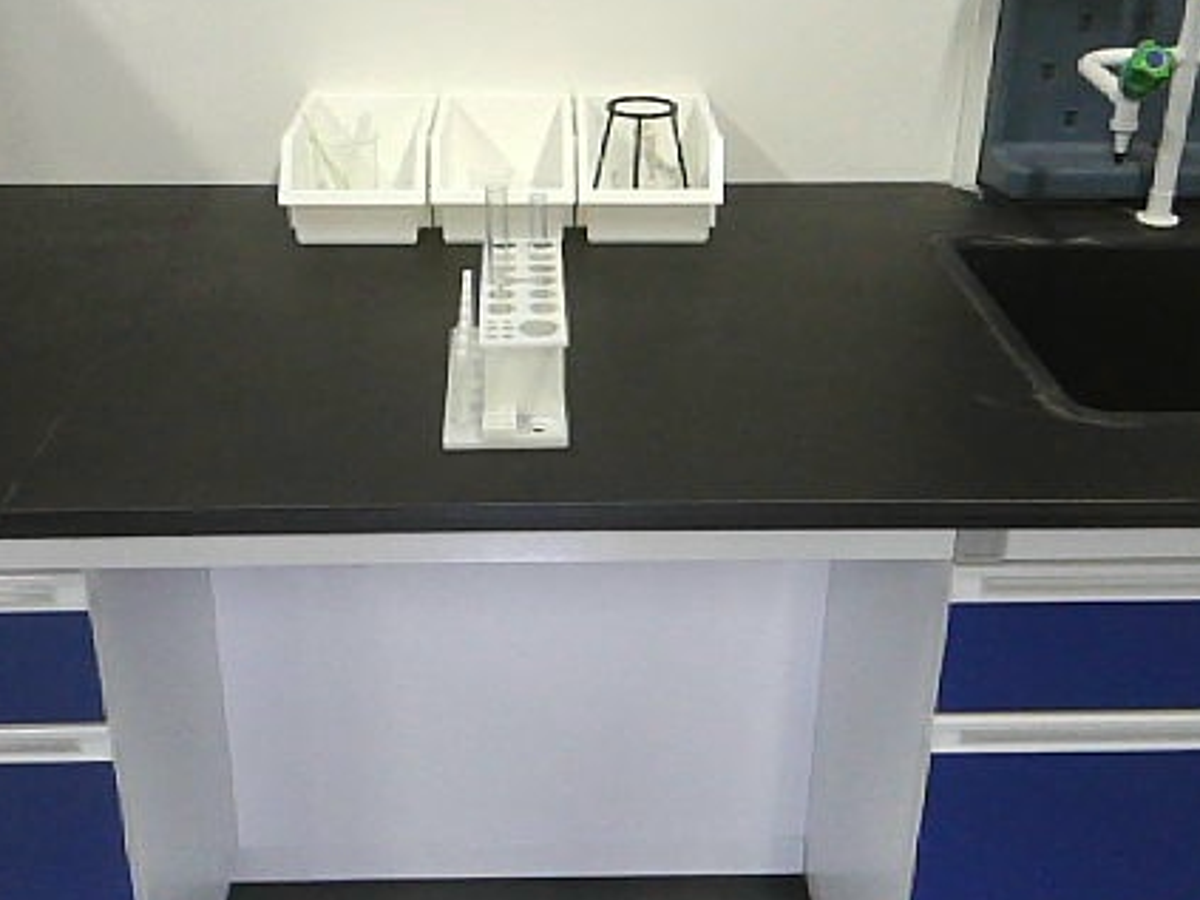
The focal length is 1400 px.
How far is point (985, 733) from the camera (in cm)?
116.1
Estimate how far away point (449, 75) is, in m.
1.634
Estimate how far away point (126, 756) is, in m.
1.169
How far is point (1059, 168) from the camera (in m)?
1.600
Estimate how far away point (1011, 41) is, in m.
1.600
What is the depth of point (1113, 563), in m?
1.092
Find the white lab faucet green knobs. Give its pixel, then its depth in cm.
(1121, 86), 133.8 cm
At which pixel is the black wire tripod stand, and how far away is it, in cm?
(639, 117), 162.9 cm
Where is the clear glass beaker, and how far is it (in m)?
(341, 151), 1.626 m
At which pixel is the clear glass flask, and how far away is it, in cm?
(642, 151), 160.3 cm
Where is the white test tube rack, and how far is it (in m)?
(509, 359), 1.092 m
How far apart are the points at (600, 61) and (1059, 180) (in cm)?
54.5
